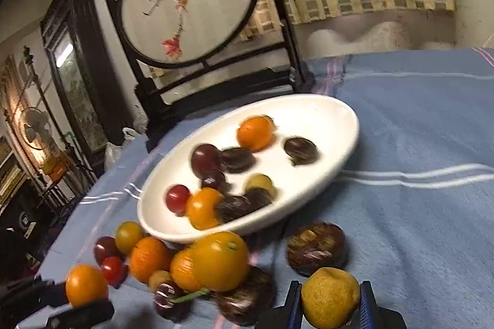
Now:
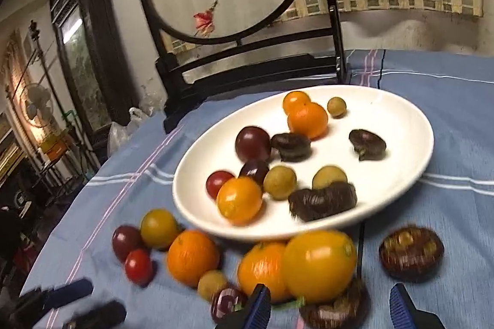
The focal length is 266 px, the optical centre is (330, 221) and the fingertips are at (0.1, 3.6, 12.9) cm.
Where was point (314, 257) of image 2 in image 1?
[208, 253]
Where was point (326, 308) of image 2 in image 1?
[229, 299]
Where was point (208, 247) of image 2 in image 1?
[158, 250]
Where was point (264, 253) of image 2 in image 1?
[187, 252]
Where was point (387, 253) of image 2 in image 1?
[290, 249]
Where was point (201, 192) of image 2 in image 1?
[161, 205]
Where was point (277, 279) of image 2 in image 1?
[192, 274]
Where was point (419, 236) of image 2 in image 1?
[323, 232]
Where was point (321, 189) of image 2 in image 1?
[243, 195]
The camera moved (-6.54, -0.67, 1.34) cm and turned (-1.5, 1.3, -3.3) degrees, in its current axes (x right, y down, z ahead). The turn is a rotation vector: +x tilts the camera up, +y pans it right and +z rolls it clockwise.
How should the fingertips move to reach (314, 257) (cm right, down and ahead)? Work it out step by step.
In image 1: (208, 253)
Lens distortion: too large to triangulate
Depth ~ 12.1 cm
Right of the camera = (x - centre x) * depth / focal length = (314 - 330) * 12.1 / 266 = -0.7 cm
Down from the camera = (y - centre y) * depth / focal length = (257 - 221) * 12.1 / 266 = 1.6 cm
Offset = (right, down, depth) - fingertips = (-0.7, 1.6, 12.1) - (0.1, 3.6, 12.9) = (-0.8, -2.0, -0.8) cm
Would the fingertips close on that exact spot? no
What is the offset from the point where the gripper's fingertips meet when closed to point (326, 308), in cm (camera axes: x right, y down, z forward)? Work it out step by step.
In image 1: (229, 299)
Lens distortion: too large to triangulate
Depth ~ 13.6 cm
Right of the camera ~ -0.2 cm
Down from the camera ~ 4.6 cm
Offset = (right, down, depth) - fingertips = (-0.2, 4.6, 13.6) - (0.1, 3.6, 12.9) = (-0.3, 1.0, 0.7) cm
Would the fingertips close on that exact spot? maybe
